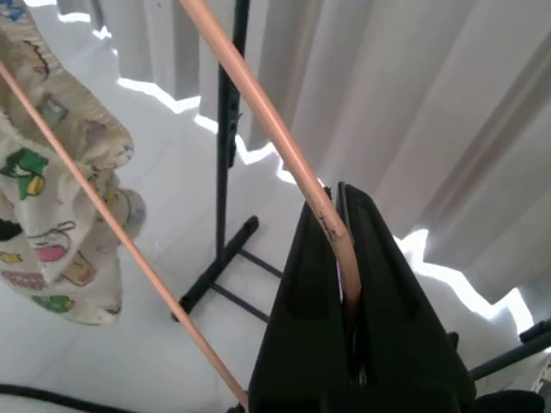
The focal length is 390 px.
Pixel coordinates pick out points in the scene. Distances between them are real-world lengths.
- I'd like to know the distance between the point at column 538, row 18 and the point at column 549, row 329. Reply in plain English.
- Estimated: 0.58 meters.
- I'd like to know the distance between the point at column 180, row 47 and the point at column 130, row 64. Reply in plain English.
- Estimated: 0.29 meters.
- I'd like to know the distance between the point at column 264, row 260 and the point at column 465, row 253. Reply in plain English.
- Estimated: 0.65 meters.
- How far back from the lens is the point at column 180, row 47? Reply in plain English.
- Its depth is about 1.31 meters.
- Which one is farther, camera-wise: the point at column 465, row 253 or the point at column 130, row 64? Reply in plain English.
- The more distant is the point at column 130, row 64.
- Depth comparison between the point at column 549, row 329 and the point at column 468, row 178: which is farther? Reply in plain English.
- The point at column 468, row 178 is further away.
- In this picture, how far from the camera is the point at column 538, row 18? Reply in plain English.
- Looks like 0.71 meters.
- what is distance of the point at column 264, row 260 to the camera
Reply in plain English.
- Maybe 1.22 meters.
